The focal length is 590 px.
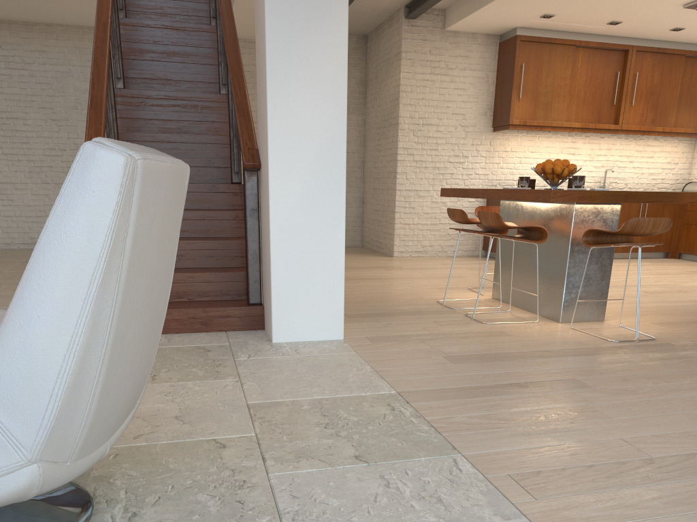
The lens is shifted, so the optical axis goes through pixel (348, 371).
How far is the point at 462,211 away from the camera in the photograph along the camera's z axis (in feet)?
14.8

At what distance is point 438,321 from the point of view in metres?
4.25

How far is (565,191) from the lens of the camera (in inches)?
142

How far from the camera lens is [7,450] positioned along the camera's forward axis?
1.18m

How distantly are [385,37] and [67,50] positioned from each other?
4.19 m

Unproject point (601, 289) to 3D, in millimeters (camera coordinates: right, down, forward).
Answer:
(1821, -593, 4274)

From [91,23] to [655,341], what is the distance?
25.5 ft

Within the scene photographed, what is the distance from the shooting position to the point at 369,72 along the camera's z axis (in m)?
8.62

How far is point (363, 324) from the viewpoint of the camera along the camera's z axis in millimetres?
4127

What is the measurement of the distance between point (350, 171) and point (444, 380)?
6.98 m

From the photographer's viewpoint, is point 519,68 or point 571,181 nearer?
point 571,181

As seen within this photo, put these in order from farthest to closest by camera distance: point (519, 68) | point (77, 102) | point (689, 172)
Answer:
point (689, 172)
point (77, 102)
point (519, 68)

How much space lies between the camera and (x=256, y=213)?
3745 millimetres

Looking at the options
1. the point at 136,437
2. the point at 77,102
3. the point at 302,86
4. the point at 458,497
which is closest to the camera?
the point at 458,497

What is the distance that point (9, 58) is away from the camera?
7643 millimetres

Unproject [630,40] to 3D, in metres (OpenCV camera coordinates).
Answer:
(3.64, -4.27, 7.65)

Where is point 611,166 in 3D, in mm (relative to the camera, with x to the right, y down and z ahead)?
(3798, -2958, 8568)

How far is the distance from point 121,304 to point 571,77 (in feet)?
26.3

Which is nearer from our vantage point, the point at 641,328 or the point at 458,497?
the point at 458,497

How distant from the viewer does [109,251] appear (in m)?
1.18

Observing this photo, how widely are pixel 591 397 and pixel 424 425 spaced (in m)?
0.90

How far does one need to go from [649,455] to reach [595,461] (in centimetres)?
23

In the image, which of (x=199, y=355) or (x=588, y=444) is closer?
(x=588, y=444)
